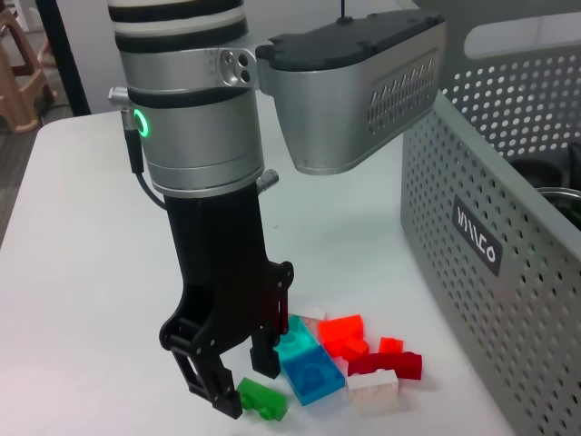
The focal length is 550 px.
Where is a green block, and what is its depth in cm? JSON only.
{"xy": [264, 400], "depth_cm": 34.7}
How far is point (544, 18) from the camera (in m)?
0.766
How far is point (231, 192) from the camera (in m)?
0.245
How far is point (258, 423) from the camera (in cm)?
34.9
